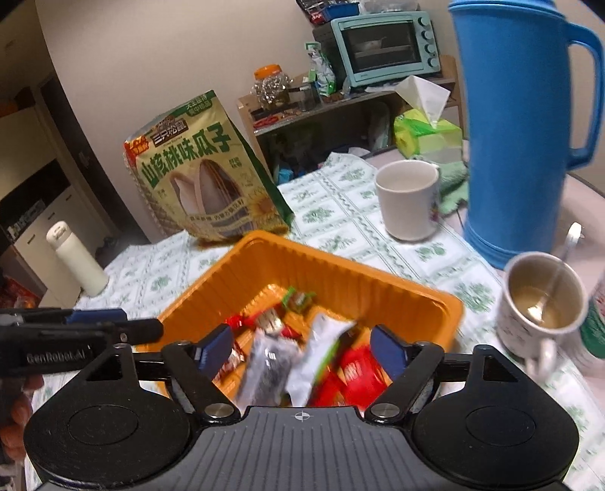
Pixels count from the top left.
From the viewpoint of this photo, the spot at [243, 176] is 382 mm away.
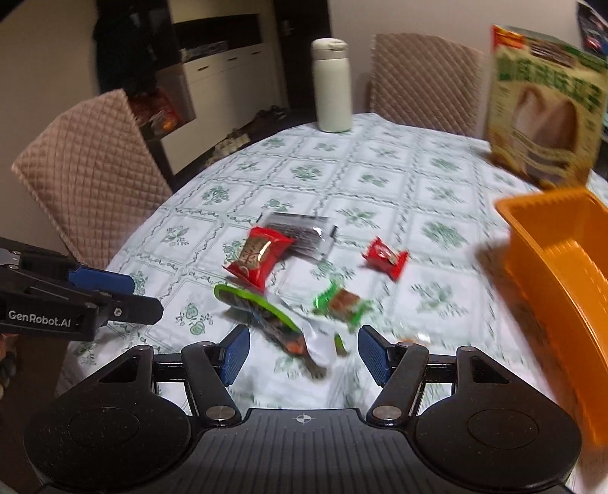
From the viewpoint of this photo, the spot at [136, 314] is 160 mm away.
